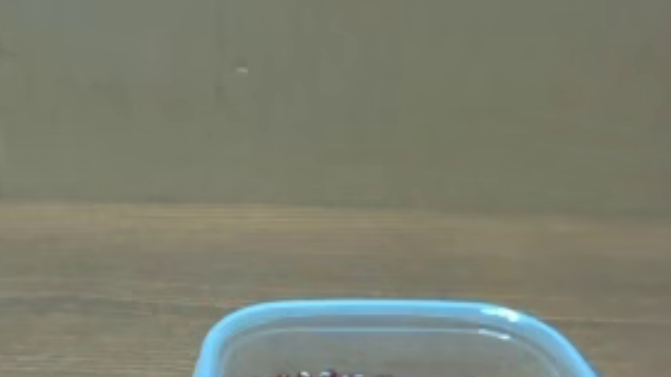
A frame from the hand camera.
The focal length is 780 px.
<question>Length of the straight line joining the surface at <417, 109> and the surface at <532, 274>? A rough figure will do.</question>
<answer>0.15 meters</answer>
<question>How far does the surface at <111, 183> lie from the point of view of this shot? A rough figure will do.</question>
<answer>0.61 meters</answer>
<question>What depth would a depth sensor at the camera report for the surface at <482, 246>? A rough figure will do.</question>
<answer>0.59 meters</answer>
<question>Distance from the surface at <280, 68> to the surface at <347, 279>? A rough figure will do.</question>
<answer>0.17 meters</answer>
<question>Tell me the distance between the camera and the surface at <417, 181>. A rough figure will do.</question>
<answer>0.64 meters</answer>
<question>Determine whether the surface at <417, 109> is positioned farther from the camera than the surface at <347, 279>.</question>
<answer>yes</answer>
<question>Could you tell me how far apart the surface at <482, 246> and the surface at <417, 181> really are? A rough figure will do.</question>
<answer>0.08 meters</answer>
